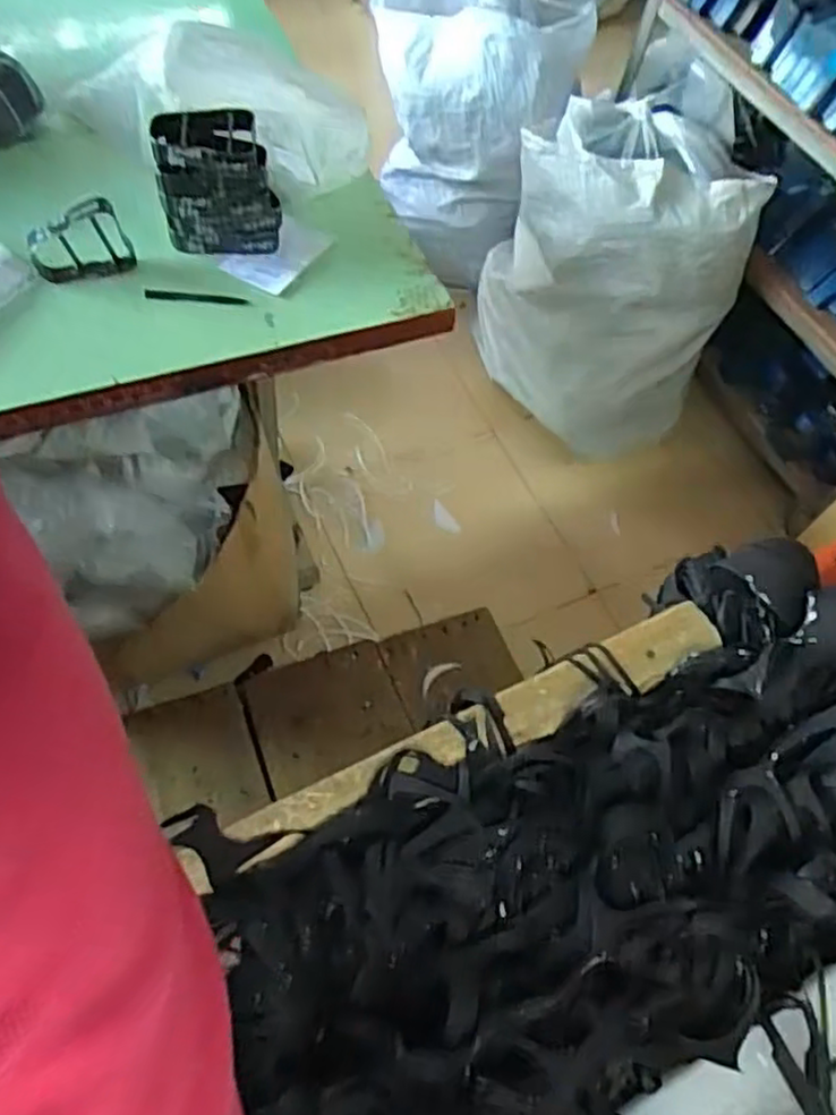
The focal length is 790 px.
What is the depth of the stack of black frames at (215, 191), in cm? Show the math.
Endpoints: (215, 109), (215, 255)
Actual size ≈ 19.2 cm
Apparent size = 255 - 109 = 146 px
Depth = focal length · actual size / apparent size = 790 · 19.2 / 146 = 103.9 cm
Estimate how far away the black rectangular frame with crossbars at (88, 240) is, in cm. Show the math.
Endpoints: (37, 272), (122, 227)
Actual size ≈ 12.1 cm
Apparent size = √((122 - 37)² + (272 - 227)²) = 96 px
Depth = focal length · actual size / apparent size = 790 · 12.1 / 96 = 99.6 cm
